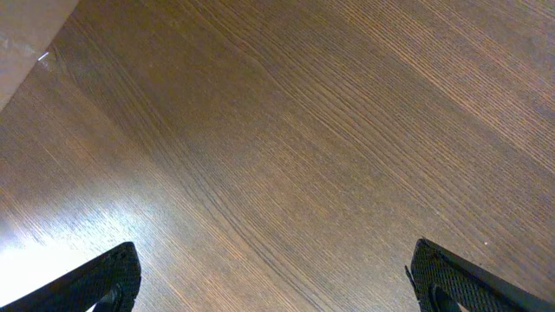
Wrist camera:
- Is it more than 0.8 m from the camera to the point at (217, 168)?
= No.
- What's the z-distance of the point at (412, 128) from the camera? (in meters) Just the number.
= 0.310
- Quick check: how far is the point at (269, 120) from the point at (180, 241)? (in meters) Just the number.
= 0.184
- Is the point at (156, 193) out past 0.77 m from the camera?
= No.
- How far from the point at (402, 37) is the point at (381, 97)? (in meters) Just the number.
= 0.074
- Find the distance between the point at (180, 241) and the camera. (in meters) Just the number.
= 0.346
